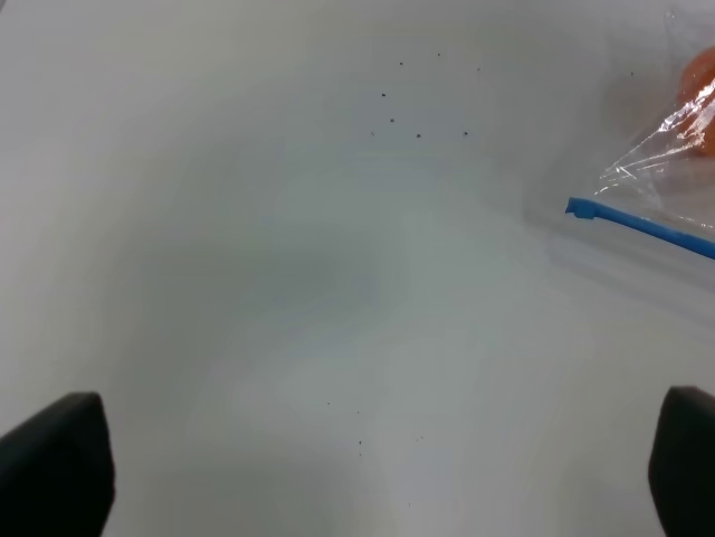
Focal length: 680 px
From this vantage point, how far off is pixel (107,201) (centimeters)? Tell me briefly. The range from the camera to pixel (107,201) is 43.8 cm.
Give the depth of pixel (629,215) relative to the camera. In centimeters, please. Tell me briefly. The z-distance from the camera to pixel (629,215) is 44.5 cm.
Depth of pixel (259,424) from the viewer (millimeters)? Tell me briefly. The depth of pixel (259,424) is 366 mm.
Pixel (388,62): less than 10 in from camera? Nope.
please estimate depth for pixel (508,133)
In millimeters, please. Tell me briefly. The estimated depth of pixel (508,133) from the camera is 482 mm.
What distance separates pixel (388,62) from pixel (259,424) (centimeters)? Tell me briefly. The straight-line distance between pixel (388,62) and pixel (259,424) is 29.3 cm.
